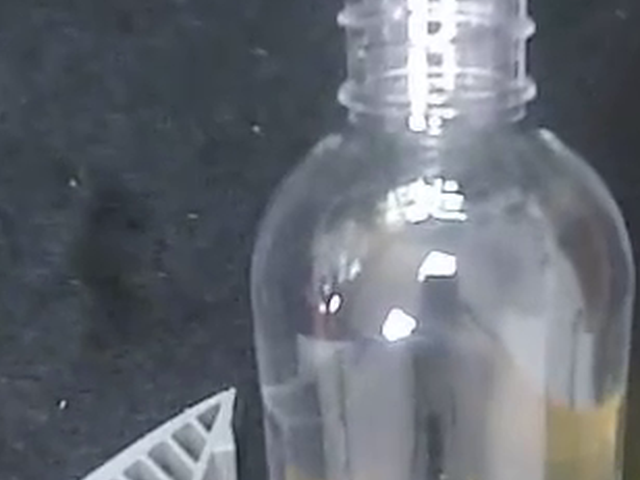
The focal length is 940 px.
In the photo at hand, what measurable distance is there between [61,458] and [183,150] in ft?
0.17

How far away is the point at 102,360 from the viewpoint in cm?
13.3

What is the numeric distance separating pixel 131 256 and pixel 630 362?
7.0 centimetres

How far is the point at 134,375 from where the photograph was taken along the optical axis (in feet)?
0.44

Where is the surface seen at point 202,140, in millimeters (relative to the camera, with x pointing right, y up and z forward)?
(-15, 13, 123)

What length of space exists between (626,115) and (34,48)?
75 mm

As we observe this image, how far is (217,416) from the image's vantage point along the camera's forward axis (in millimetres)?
125

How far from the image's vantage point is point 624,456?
0.441 feet

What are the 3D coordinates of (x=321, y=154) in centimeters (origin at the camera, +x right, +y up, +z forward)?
(0.0, 1.0, 11.5)

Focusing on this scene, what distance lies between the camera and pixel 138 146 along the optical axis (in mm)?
124

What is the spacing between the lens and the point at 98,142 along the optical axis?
4.88 inches

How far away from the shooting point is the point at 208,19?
0.390ft

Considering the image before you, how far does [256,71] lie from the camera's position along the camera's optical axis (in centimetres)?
12.0

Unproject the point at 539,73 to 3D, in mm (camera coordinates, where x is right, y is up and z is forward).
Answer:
(28, 21, 119)

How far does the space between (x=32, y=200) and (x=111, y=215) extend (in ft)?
0.03

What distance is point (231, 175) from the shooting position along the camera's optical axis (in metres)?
0.12

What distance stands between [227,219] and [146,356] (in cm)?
2.4
